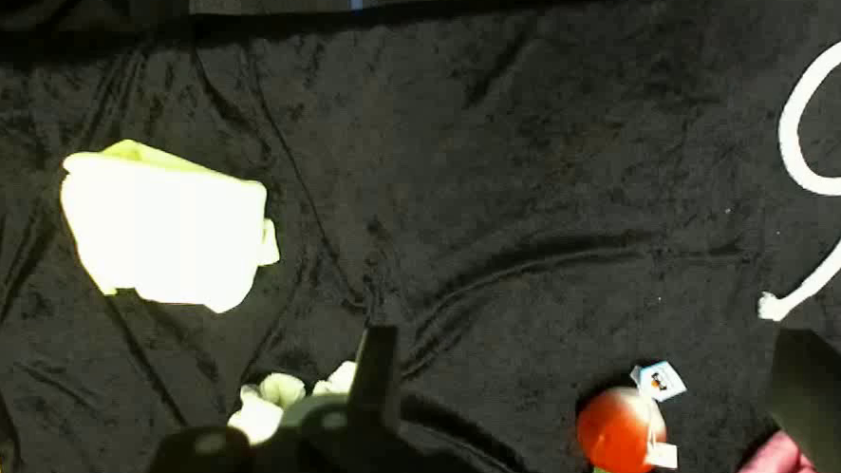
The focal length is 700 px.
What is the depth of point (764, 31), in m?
0.559
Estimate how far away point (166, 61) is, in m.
0.541
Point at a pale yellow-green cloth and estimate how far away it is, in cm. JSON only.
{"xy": [165, 228], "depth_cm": 55.4}
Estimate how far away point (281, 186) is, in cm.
58.2
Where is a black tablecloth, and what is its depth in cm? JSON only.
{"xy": [558, 147], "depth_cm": 58.5}
